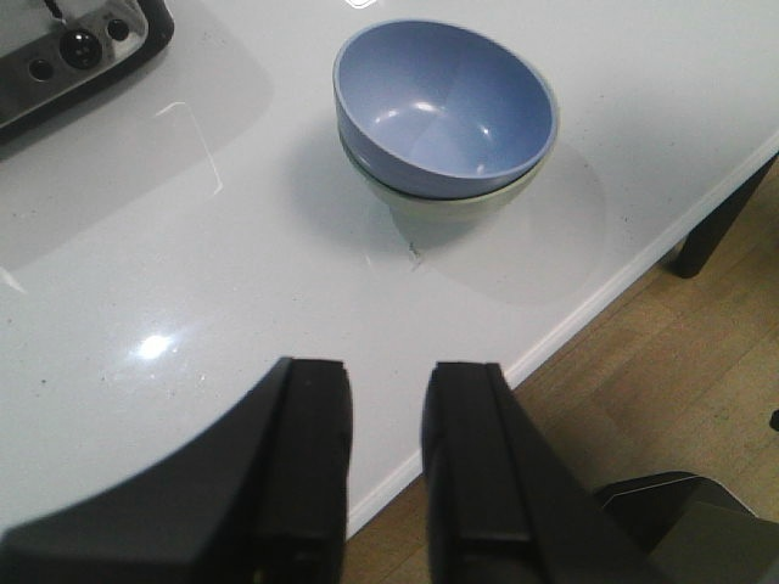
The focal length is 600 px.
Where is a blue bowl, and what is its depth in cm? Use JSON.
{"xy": [447, 118], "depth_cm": 41.0}
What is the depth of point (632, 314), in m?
1.176
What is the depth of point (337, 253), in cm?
39.0
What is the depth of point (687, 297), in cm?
118.5
